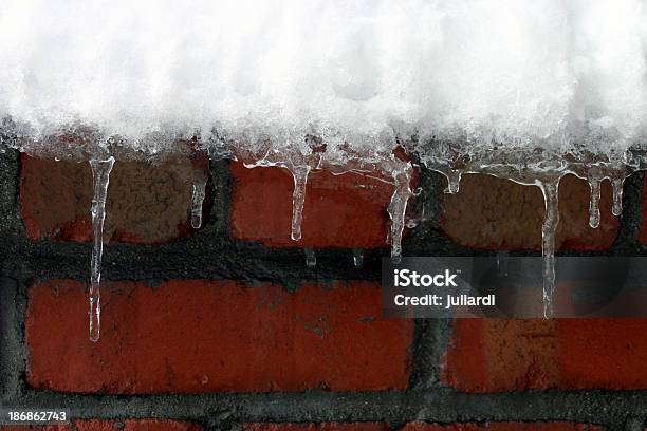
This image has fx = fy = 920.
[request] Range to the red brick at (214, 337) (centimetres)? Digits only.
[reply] 50.0
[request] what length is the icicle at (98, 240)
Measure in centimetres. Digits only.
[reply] 9.2
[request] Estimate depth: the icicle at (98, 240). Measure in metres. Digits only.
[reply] 0.485
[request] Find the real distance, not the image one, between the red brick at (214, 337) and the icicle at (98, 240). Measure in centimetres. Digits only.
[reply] 8.1
